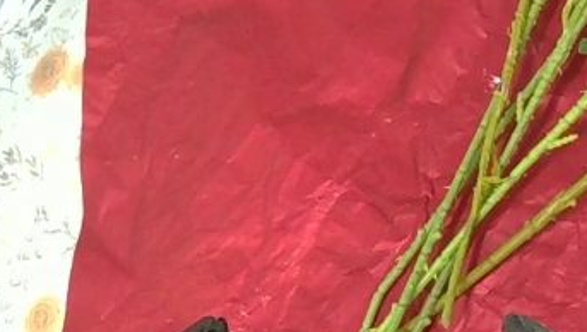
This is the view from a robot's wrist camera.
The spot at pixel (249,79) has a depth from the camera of 512 mm.
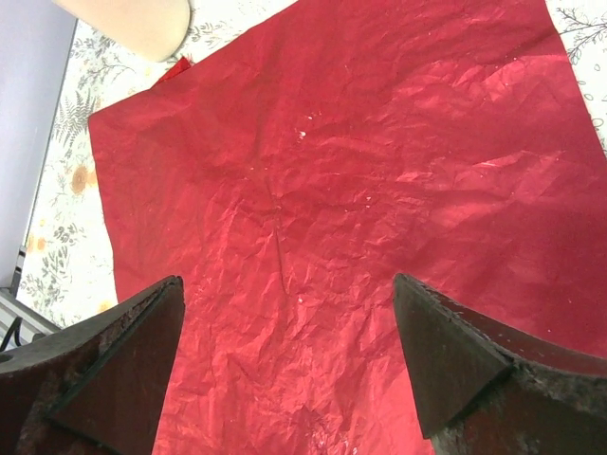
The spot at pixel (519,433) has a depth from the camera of 68 mm.
